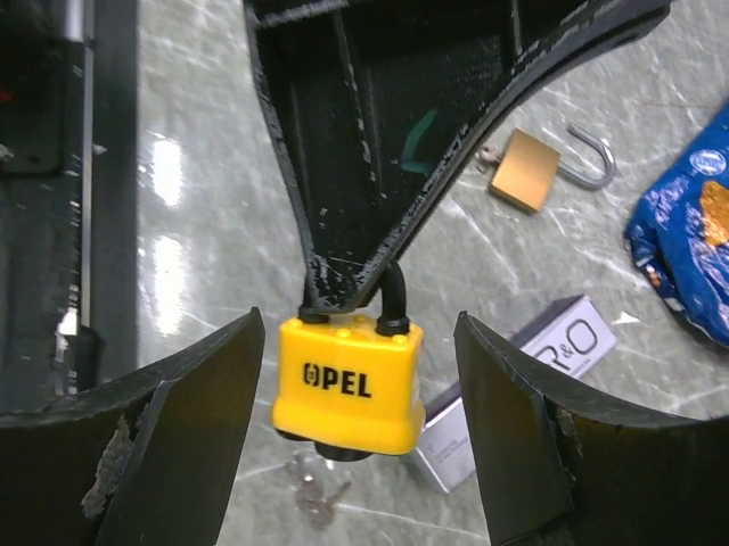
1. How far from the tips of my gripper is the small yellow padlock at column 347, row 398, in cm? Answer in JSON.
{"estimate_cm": 2.5}
